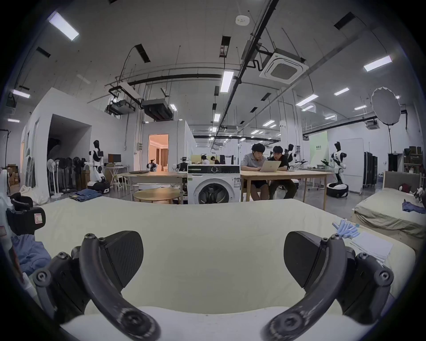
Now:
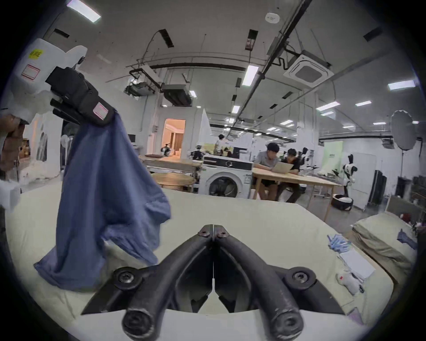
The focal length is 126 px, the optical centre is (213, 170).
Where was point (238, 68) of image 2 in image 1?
[215, 76]
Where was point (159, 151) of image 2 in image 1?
[145, 168]
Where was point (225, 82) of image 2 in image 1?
[203, 92]
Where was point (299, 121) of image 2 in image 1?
[281, 120]
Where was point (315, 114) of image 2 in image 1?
[295, 111]
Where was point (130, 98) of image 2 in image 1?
[111, 117]
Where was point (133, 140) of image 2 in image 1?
[119, 160]
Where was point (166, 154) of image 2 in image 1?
[152, 170]
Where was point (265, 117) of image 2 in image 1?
[247, 121]
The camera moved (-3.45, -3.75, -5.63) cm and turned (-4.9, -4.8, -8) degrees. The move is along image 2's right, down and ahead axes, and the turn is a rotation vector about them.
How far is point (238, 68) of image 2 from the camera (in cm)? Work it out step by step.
Match in image 1: (215, 76)
Lens distortion: too large to triangulate
Depth ≈ 299.3 cm
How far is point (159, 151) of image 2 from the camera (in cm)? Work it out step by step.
Match in image 1: (145, 168)
Lens distortion: too large to triangulate
Depth ≈ 609.3 cm
